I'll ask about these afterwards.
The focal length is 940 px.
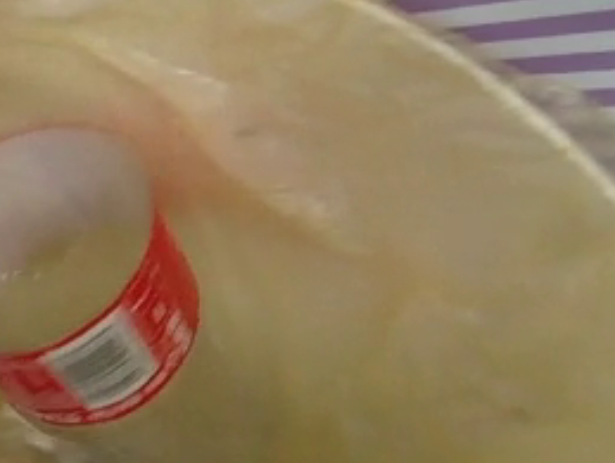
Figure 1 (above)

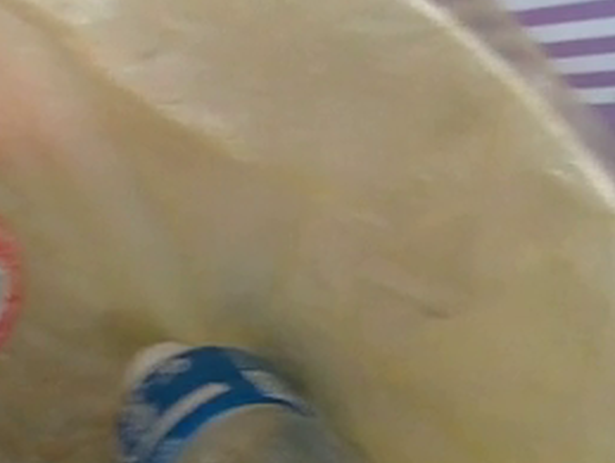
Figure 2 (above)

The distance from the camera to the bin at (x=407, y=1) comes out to 17.9 centimetres.
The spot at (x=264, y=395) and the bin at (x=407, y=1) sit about 13.4 centimetres from each other.
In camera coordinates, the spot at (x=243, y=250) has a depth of 25.7 centimetres.
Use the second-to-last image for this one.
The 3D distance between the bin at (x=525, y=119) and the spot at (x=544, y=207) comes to 1.8 centimetres.
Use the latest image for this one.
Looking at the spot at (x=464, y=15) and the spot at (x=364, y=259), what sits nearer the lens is the spot at (x=464, y=15).
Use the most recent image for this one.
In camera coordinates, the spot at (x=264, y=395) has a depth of 27.3 centimetres.
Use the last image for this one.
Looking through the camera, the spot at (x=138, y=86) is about 21.7 centimetres away.
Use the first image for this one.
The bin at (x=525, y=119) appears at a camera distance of 17.8 centimetres.
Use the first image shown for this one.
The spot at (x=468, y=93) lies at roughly 18.1 centimetres from the camera.
